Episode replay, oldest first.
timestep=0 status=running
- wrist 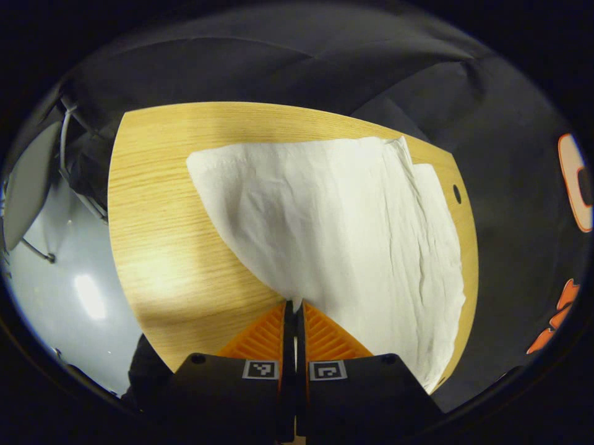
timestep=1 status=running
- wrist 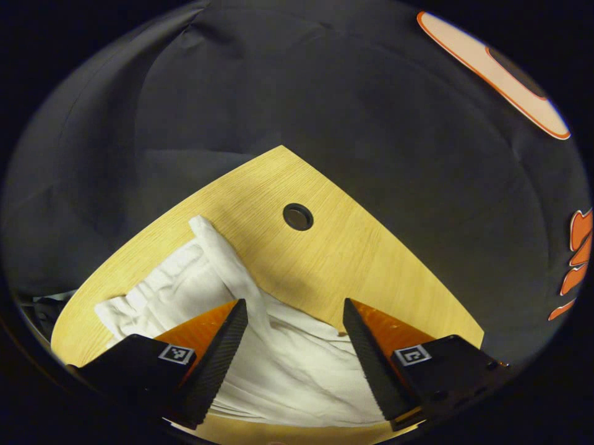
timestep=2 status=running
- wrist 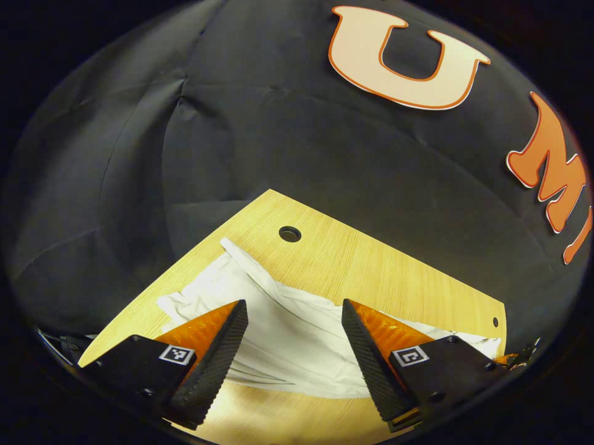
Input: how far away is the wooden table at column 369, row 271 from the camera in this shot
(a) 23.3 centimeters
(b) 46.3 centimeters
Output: (b)
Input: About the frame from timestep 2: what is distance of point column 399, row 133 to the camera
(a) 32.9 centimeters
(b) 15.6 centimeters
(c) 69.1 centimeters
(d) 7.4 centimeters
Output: (a)
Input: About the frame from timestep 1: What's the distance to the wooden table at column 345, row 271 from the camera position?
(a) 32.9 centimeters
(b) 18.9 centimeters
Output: (a)
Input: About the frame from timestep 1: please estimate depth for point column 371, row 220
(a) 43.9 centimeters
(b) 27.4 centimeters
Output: (a)
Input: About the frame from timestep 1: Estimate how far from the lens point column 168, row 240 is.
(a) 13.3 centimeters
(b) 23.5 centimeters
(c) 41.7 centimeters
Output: (b)
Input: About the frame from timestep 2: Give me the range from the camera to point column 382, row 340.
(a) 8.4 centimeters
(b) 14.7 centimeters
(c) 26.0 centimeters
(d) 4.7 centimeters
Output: (a)
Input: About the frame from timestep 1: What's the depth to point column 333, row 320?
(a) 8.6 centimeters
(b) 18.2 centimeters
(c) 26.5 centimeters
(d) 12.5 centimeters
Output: (c)
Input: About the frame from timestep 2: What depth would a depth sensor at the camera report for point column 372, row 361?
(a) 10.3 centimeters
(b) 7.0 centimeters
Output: (b)
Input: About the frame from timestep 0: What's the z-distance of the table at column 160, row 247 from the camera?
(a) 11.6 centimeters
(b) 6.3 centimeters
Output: (a)
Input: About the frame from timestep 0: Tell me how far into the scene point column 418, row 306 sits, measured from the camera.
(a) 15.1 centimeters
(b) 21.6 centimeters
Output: (b)
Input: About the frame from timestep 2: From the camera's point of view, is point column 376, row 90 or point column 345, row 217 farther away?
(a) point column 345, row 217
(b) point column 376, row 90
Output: (a)
